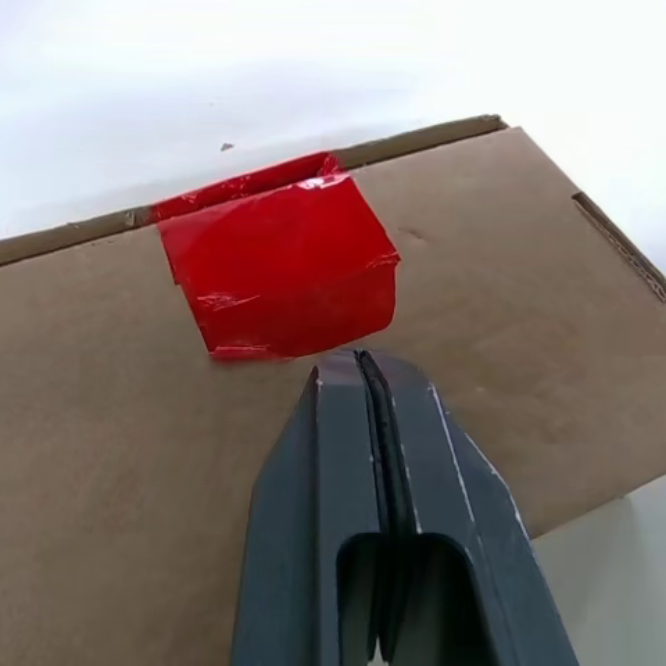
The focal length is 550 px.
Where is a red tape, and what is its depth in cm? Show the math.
Position in the image: (278, 271)
Edge pixels: (188, 302), (390, 242)
Size in the image = sqrt((390 - 188)**2 + (302 - 242)**2) = 211 px
Physical size ~ 4.5 cm
Depth = focal length * physical size / size in the image = 550 * 4.5 / 211 = 11.7 cm
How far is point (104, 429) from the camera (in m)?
0.10
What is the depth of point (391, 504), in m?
0.06
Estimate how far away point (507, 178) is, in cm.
13.3
